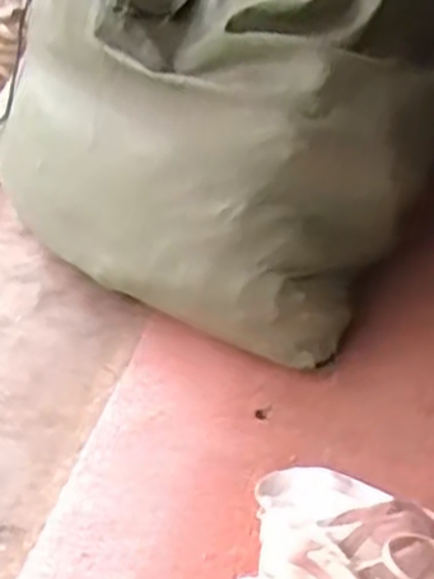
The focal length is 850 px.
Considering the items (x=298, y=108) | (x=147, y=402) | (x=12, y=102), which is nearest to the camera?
(x=298, y=108)

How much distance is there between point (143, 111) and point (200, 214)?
0.175 meters

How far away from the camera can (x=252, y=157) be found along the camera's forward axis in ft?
3.905

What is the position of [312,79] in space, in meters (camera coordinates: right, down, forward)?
(0.123, -0.267, 1.129)

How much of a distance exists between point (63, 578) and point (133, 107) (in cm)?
64.4

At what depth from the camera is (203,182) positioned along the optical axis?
125.7cm

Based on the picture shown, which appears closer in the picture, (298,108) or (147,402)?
(298,108)

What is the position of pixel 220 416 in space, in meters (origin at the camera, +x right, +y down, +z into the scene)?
(0.005, 0.183, 1.215)

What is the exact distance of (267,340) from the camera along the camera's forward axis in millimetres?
1239

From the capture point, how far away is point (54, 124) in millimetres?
1328

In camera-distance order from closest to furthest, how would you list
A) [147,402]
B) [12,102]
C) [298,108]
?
1. [298,108]
2. [147,402]
3. [12,102]

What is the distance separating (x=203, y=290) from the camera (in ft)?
3.985

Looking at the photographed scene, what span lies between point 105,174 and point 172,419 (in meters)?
0.354

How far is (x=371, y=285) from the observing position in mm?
1367

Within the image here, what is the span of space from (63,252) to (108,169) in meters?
0.279

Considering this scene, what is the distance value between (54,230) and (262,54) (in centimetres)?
45.0

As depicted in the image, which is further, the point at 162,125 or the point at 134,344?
the point at 134,344

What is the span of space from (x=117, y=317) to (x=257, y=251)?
1.201 feet

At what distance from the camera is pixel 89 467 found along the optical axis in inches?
45.66

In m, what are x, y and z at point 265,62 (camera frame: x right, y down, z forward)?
(0.063, -0.290, 1.140)

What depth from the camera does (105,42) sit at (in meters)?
1.220

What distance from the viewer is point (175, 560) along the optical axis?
103.8cm

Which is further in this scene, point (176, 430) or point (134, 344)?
point (134, 344)
